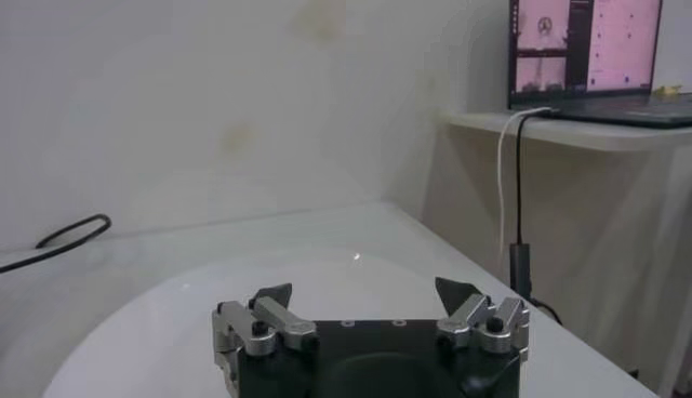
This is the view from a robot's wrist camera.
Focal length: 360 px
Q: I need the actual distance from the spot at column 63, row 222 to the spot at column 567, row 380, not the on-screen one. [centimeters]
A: 69.4 centimeters.
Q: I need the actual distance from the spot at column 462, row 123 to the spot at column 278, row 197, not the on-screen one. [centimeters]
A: 36.0 centimeters.
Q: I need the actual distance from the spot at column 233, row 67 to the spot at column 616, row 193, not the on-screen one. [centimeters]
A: 87.3 centimeters.
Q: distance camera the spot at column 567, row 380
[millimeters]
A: 271 millimeters.
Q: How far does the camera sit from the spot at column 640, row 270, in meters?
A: 0.926 meters.
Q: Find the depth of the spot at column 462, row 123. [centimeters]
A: 64.5 centimeters.
